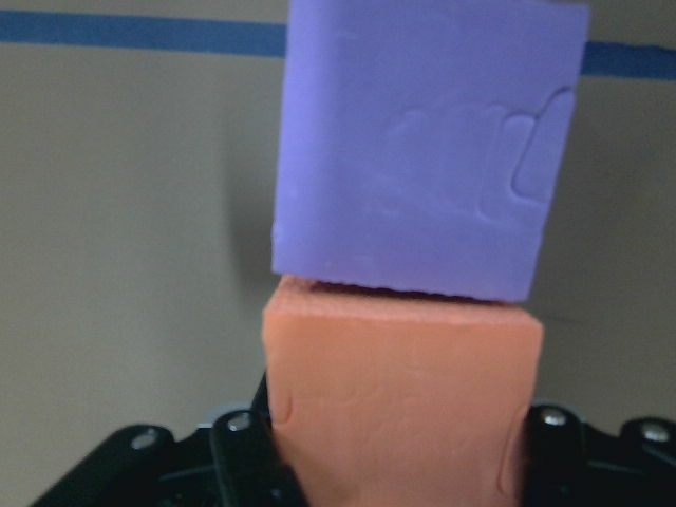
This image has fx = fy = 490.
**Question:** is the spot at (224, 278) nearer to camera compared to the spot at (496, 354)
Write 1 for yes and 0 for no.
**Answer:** 0

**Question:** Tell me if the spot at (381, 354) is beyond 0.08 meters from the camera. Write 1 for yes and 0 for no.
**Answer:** 1

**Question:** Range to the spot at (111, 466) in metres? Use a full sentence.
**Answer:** Looking through the camera, the spot at (111, 466) is about 0.093 meters away.

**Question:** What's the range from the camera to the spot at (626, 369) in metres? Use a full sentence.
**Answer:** The picture puts the spot at (626, 369) at a depth of 0.178 meters.

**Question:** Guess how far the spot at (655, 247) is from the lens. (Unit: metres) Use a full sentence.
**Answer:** The range from the camera to the spot at (655, 247) is 0.165 meters.

